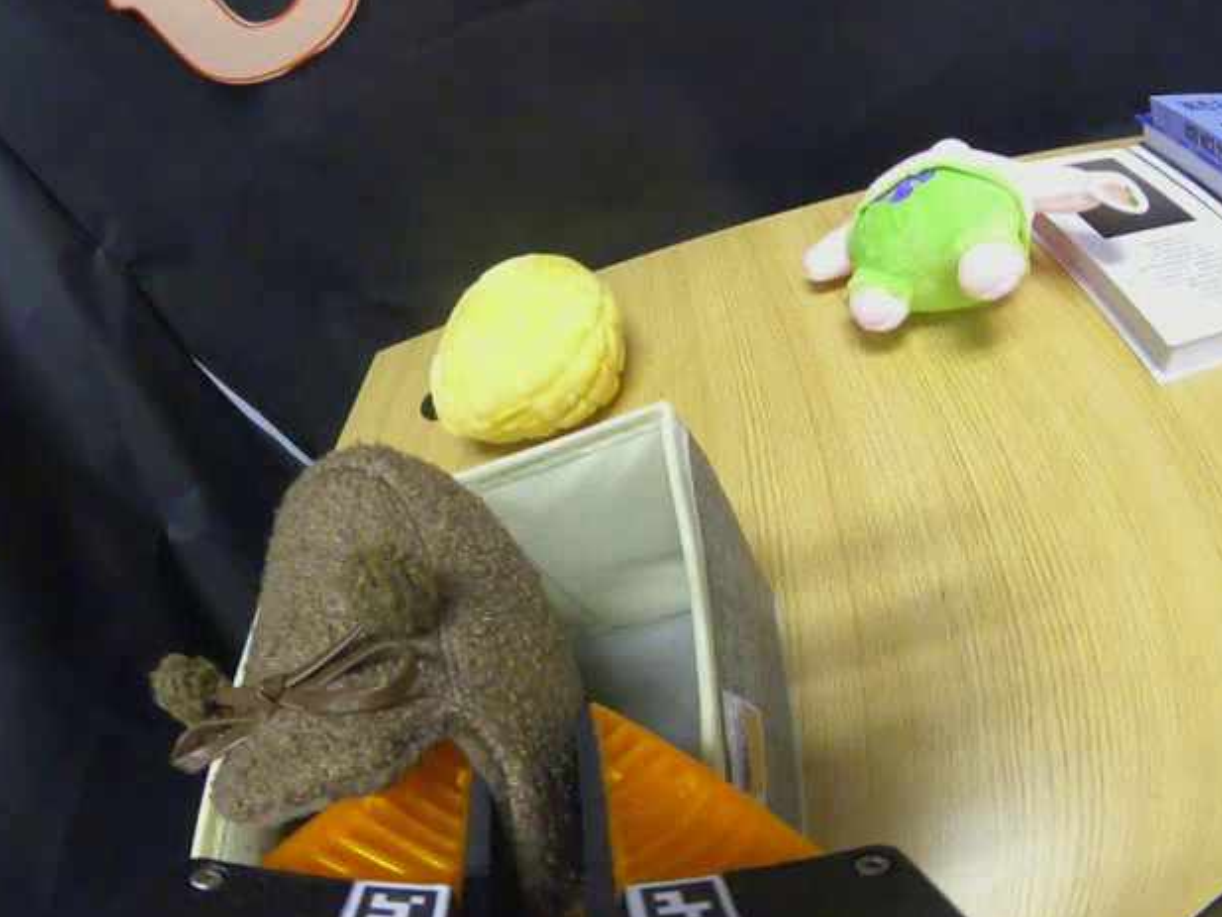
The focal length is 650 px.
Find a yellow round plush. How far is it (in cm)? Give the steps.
Position in the image: (529, 345)
Opposite edges: (438, 348), (622, 348)
Span in the image = 622 - 438 = 184 px
Actual span ≈ 13.5 cm
Distance from the camera = focal length × actual span / span in the image = 650 × 13.5 / 184 = 47.7 cm
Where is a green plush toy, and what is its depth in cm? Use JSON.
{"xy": [925, 246], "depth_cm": 32.7}
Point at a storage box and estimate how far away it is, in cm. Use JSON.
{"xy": [609, 504], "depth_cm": 25.2}
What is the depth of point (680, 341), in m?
0.515
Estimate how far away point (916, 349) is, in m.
0.383
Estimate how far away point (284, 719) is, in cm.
11.3
